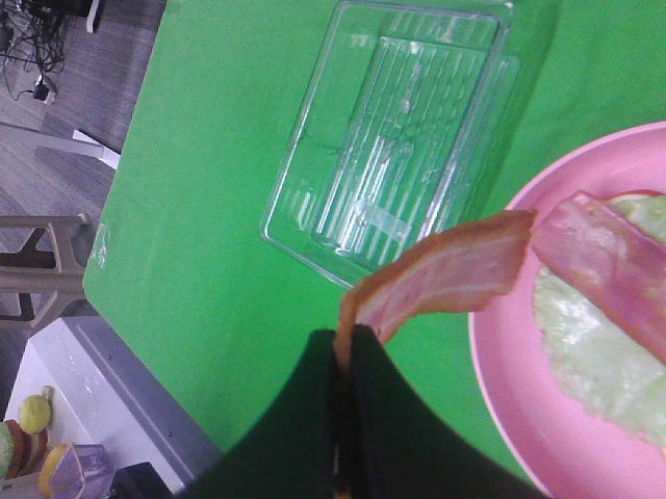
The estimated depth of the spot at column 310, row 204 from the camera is 43 cm.
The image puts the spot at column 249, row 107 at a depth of 50 cm.
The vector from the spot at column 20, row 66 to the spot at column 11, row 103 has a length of 19 cm.
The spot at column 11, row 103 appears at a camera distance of 257 cm.
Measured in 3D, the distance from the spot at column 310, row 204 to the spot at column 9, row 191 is 263 cm.
